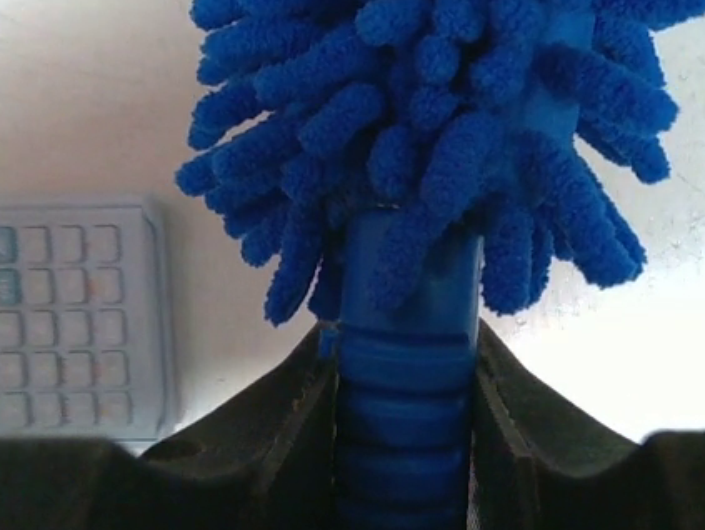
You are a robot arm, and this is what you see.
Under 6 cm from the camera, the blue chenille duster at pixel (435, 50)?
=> nope
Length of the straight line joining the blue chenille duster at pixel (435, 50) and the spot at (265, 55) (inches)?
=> about 1.2 in
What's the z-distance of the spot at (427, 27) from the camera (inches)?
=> about 4.1 in
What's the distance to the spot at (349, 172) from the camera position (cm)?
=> about 11.3 cm
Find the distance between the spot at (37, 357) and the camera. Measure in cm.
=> about 21.1 cm
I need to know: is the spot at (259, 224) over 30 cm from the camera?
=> nope
